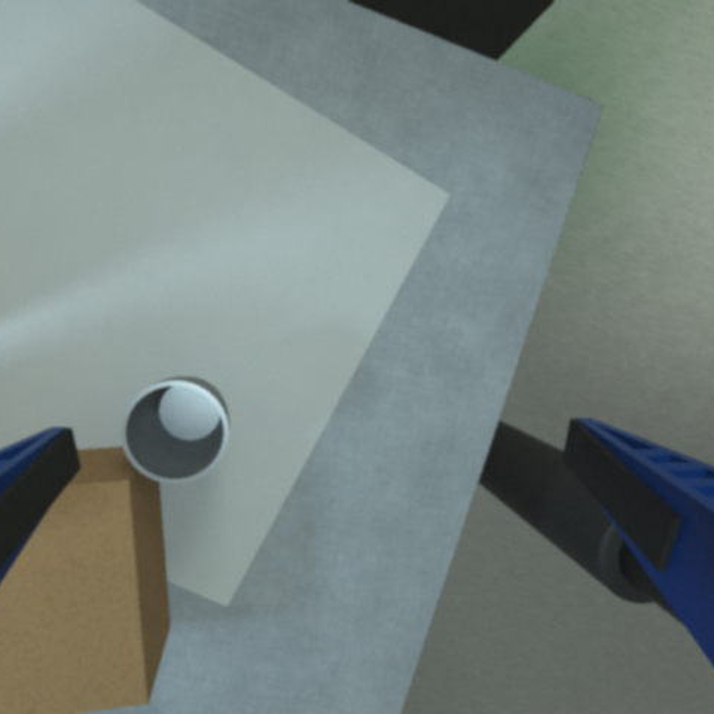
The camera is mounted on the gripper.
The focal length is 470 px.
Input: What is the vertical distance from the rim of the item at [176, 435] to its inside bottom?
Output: About 0.061 meters.
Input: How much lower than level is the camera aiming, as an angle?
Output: About 77°.
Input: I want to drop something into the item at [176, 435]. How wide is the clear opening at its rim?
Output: About 0.058 meters.
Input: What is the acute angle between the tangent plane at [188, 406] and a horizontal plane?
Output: About 0°.
